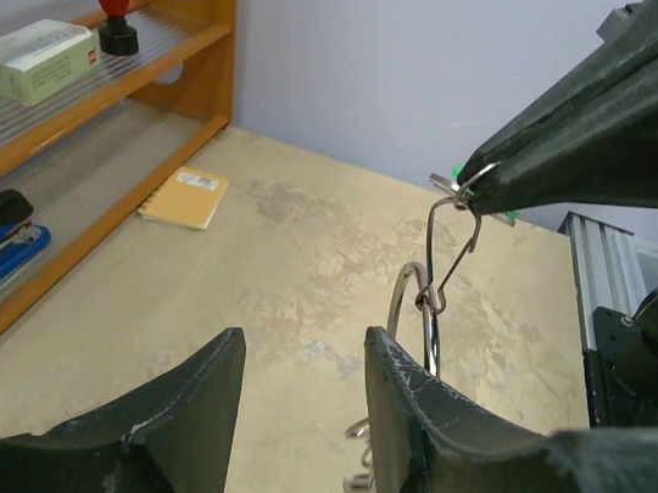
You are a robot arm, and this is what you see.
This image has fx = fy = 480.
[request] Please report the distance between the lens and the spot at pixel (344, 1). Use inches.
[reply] roughly 25.3 in
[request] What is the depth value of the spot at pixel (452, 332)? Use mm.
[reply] roughly 519 mm
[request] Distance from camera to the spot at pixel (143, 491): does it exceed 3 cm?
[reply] yes
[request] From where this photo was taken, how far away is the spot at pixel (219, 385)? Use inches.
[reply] roughly 4.2 in
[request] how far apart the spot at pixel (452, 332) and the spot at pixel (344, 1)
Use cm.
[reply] roughly 45.7 cm
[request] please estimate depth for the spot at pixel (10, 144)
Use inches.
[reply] roughly 14.8 in
